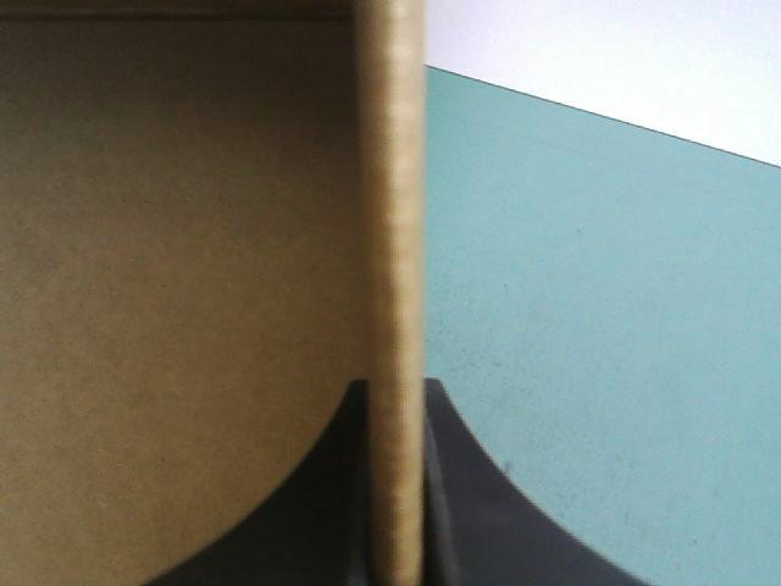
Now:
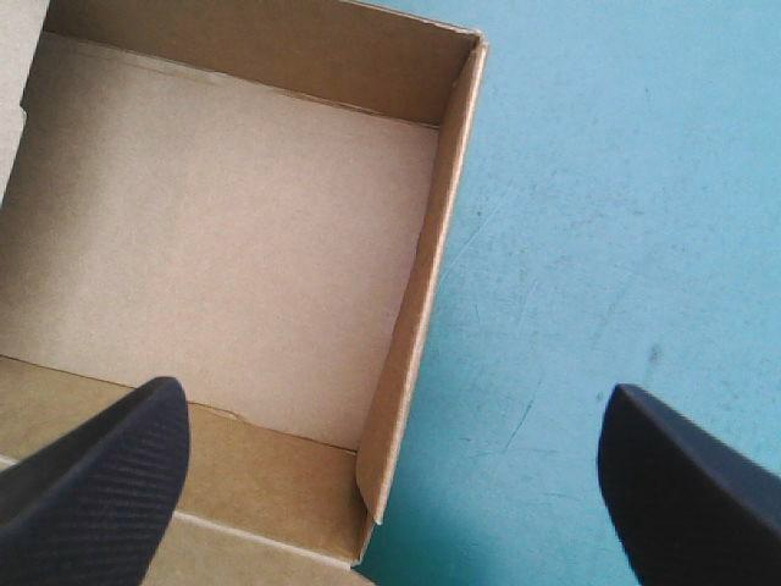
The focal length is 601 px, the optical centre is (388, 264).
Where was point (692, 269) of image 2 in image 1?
[534, 405]
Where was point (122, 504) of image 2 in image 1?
on the gripper
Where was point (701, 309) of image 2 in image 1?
[540, 435]
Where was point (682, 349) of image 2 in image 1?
[526, 464]
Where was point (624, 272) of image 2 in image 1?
[486, 404]
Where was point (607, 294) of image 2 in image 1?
[473, 419]
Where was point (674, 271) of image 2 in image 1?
[521, 406]
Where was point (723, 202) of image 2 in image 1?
[555, 361]
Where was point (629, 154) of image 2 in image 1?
[491, 324]
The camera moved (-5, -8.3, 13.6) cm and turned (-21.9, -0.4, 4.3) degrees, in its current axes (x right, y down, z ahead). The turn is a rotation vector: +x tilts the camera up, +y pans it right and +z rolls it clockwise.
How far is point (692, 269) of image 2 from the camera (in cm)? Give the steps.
Same point in image 1: (534, 405)
Lens distortion: small
Corrected for the turn = (534, 405) rotated by (21.9, 0.4, -4.3) degrees = (538, 161)
Parallax in x = 538 − 692 = -154 px
Pixels from centre = 538 − 388 = 150 px
Depth = (focal length × move right − pixels from centre × move ahead) ÷ parallax = (601 × (-5) − 150 × 13.6) ÷ (-154) = (-3005 − 2040) ÷ (-154) = -5045 ÷ (-154) = 32.8 cm
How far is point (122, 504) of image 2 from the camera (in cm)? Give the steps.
Same point in image 1: it moves with the camera, so can't triangulate
Depth by eye ≈ 9.6 cm
